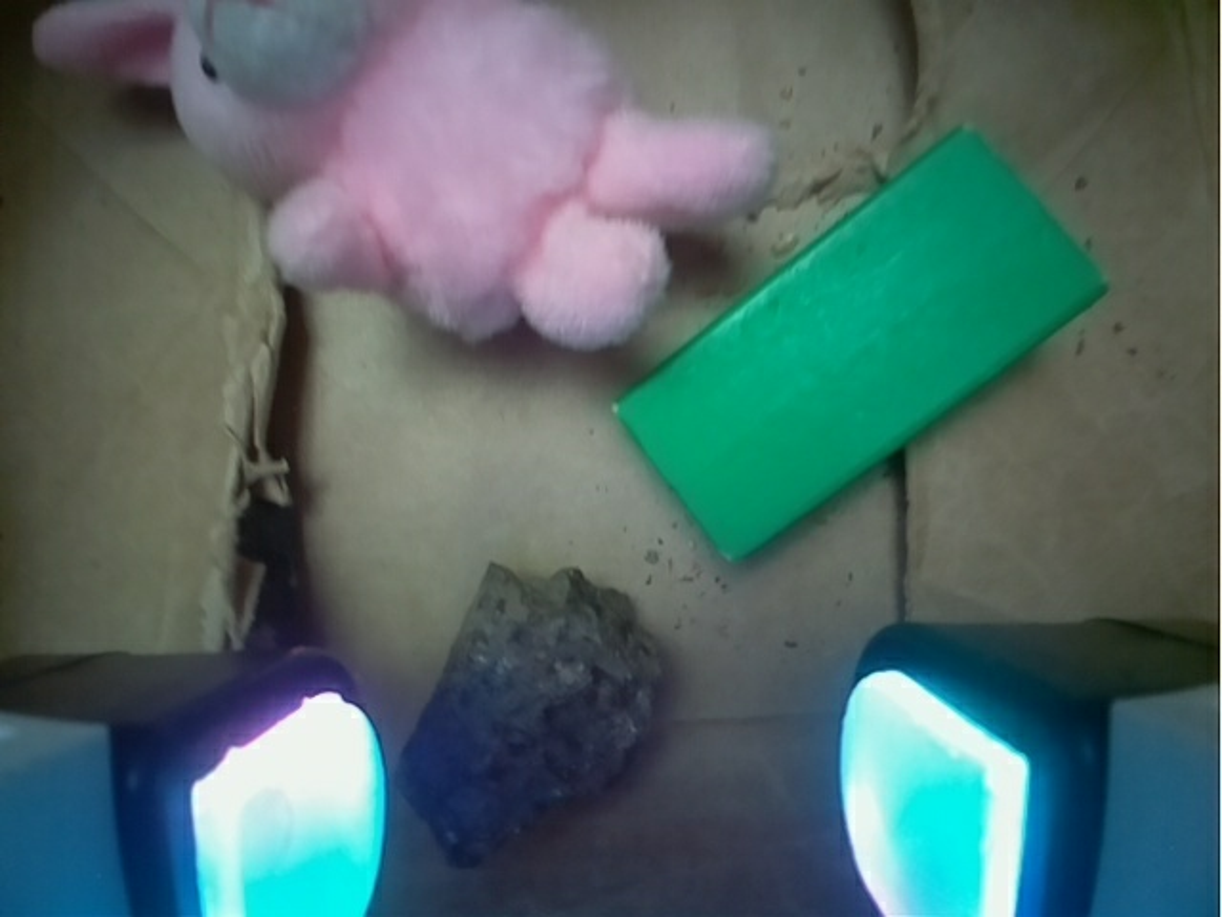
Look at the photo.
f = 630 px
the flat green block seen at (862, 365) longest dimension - 60 mm.
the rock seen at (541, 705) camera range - 84 mm.
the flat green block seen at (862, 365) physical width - 28 mm.
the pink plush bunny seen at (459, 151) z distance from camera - 73 mm.
